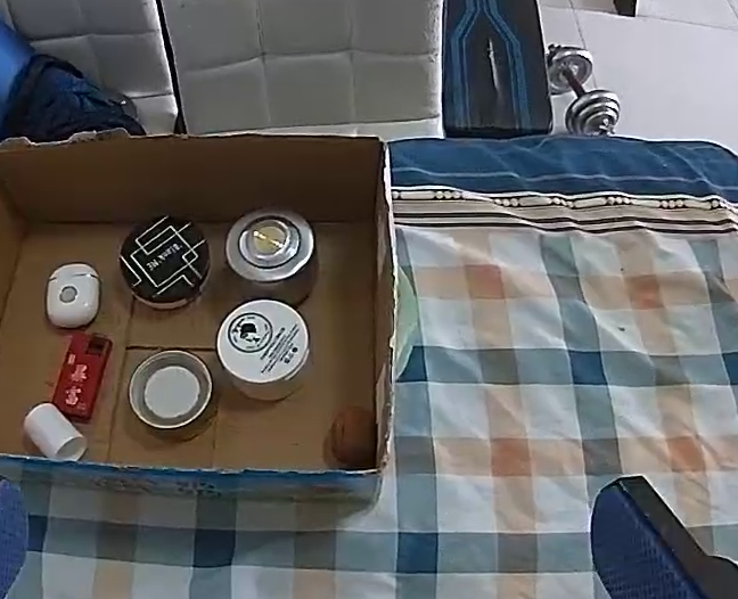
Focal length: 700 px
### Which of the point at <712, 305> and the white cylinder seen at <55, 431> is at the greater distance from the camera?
The point at <712, 305> is the farther one.

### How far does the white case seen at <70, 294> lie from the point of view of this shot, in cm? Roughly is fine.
That's 54 centimetres.

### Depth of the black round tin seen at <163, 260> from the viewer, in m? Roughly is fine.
0.56 metres.

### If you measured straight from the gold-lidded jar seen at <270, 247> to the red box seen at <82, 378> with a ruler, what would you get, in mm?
It's about 183 millimetres.

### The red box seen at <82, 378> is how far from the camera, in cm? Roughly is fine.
Roughly 52 centimetres from the viewpoint.

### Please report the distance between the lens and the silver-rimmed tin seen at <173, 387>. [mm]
513 millimetres, roughly.

